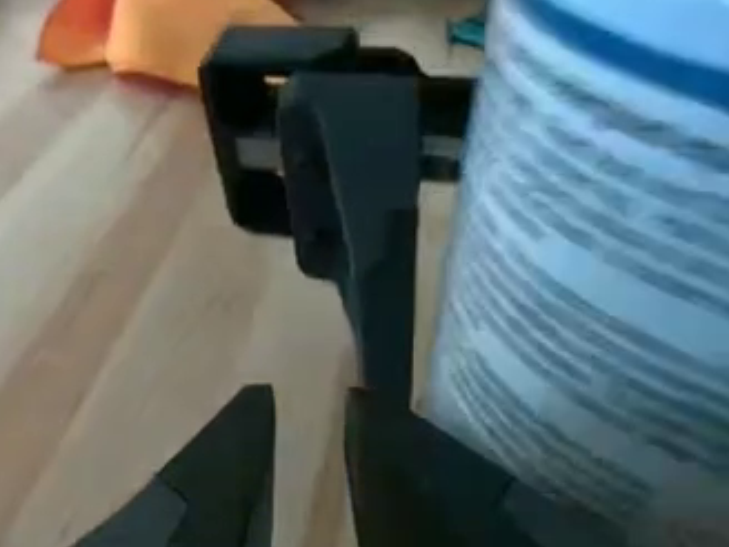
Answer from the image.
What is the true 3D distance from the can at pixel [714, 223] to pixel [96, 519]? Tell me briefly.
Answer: Close to 17.5 cm.
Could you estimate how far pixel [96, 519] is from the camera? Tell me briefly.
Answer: The camera is 19.1 cm from pixel [96, 519].
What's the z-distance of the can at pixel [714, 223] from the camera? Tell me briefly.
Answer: Close to 7.5 cm.
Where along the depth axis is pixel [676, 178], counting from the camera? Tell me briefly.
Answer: The camera is 7.5 cm from pixel [676, 178].
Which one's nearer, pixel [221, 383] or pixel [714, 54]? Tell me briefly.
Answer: Pixel [714, 54], by the look of it.
